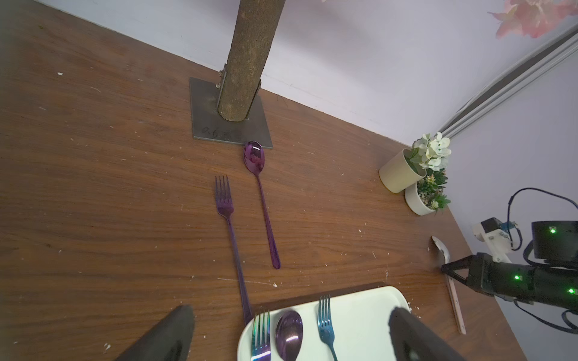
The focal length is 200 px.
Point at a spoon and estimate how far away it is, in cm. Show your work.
Pixel: (290, 325)
Edges: (275, 335), (302, 335)
Apparent span = 302 - 275 = 27 px
Actual span ≈ 3.6 cm
Depth = focal length * actual span / apparent span = 200 * 3.6 / 27 = 26.7 cm
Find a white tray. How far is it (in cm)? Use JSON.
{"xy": [362, 310], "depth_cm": 35.2}
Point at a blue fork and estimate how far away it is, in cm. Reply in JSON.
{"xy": [262, 321], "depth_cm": 25.7}
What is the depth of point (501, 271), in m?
0.38
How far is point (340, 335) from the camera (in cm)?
31.3
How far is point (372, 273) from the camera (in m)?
0.41
